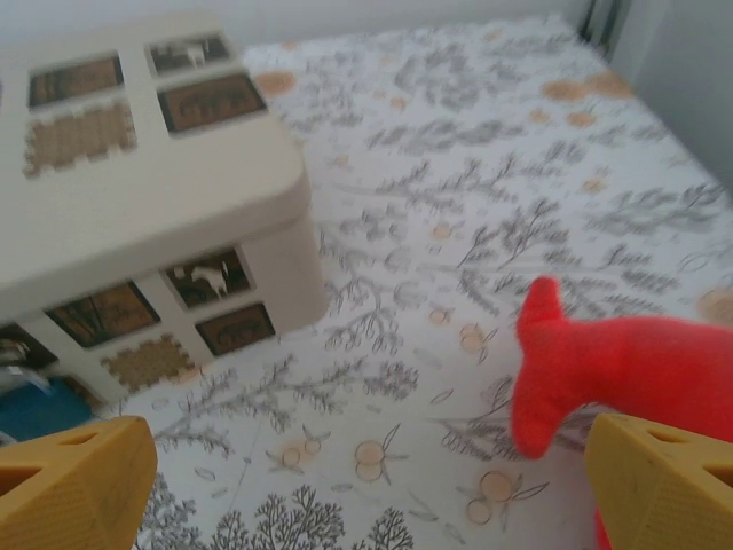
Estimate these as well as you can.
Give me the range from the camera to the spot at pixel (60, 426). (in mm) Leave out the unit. 170
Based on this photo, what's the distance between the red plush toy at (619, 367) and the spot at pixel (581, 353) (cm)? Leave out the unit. 1.3
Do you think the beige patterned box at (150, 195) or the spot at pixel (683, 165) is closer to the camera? beige patterned box at (150, 195)
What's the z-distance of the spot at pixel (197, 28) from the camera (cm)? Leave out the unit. 22.9
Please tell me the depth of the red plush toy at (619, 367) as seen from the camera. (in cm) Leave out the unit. 14.4
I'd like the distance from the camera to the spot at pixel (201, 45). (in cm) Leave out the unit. 21.6
